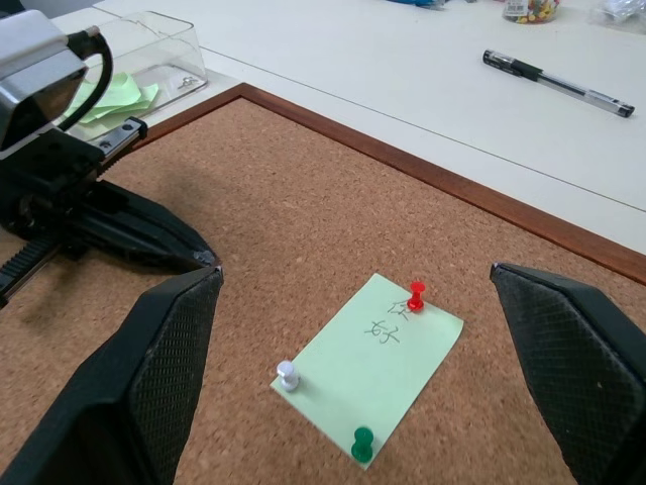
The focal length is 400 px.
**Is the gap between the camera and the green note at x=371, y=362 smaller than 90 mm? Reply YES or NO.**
NO.

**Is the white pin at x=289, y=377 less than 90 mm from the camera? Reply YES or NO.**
NO.

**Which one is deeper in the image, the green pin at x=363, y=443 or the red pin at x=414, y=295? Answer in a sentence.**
The red pin is further.

